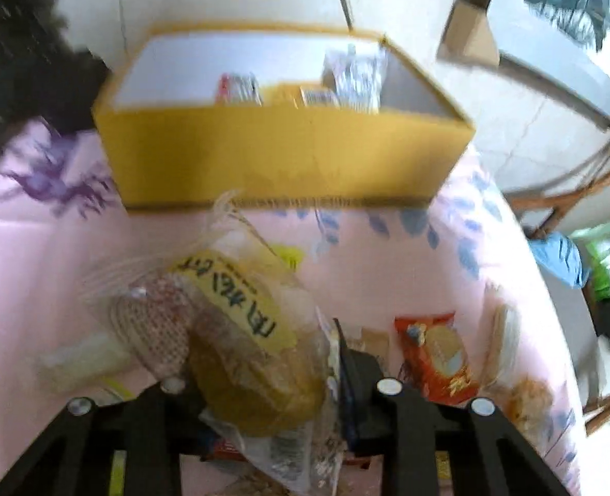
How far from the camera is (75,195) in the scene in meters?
0.28

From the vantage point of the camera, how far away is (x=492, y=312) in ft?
0.92

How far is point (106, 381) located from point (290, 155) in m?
0.23

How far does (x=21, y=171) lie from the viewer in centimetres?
27.7

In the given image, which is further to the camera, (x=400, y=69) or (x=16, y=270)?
(x=400, y=69)

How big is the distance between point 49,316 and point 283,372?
25.1 cm

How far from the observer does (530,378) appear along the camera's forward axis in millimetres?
243

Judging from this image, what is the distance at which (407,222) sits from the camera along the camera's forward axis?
33.0 cm

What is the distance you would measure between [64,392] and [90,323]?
2.48 inches

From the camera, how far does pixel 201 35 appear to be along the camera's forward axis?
32.6cm

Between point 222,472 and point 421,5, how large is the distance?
57.7cm

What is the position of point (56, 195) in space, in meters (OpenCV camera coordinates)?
(-0.275, -0.059, 0.271)

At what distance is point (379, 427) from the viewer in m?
0.07

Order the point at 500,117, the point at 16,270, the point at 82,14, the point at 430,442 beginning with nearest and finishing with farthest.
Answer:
1. the point at 430,442
2. the point at 16,270
3. the point at 82,14
4. the point at 500,117

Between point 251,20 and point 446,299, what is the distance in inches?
16.14

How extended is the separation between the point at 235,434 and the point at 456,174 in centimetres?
42.8

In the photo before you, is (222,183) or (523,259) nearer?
(222,183)

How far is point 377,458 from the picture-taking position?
18.3cm

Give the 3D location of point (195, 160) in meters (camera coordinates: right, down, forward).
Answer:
(-0.086, -0.070, 0.234)

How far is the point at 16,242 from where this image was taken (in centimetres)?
23.0

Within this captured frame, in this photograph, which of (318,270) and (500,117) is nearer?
(318,270)

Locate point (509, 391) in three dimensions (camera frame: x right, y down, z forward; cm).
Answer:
(19.5, 13.3, 23.2)

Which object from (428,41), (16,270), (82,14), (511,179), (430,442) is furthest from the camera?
(511,179)
